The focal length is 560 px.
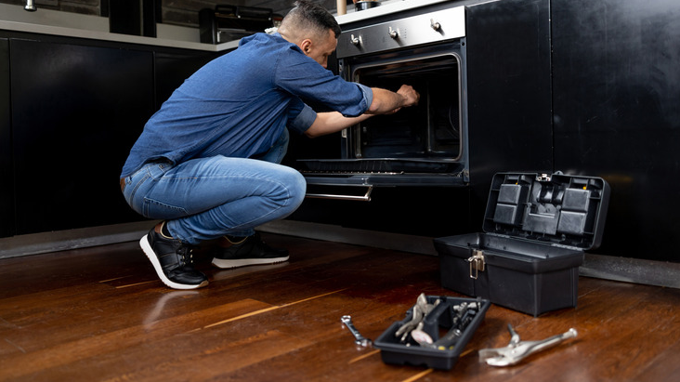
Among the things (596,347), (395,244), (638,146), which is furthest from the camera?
(395,244)

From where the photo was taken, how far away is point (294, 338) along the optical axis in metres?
1.31

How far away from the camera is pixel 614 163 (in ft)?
5.48

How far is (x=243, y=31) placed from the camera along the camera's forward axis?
3690mm

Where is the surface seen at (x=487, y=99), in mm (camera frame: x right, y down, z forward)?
(515, -319, 1944)

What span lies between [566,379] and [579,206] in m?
0.70

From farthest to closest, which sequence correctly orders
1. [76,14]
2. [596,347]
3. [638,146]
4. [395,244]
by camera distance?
[76,14] → [395,244] → [638,146] → [596,347]

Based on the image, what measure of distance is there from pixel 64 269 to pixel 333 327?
1.33m

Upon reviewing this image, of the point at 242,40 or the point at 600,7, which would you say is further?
the point at 242,40

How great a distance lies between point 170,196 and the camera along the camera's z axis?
1794mm

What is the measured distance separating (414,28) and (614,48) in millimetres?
720

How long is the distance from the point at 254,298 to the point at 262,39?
2.72 feet

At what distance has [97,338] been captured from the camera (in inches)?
52.9

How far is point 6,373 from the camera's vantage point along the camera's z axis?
3.74 ft

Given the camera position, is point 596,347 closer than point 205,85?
Yes

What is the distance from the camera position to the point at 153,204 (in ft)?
6.02

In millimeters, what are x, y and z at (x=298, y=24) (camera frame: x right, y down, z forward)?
(-137, -554, 1855)

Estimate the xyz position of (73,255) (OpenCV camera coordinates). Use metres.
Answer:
(-1.18, 0.28, 2.49)

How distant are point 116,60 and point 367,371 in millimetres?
2114

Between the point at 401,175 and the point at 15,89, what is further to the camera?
the point at 15,89

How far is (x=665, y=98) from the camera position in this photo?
5.13ft

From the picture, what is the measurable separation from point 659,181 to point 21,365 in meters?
1.69

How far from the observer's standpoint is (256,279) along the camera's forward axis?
193cm
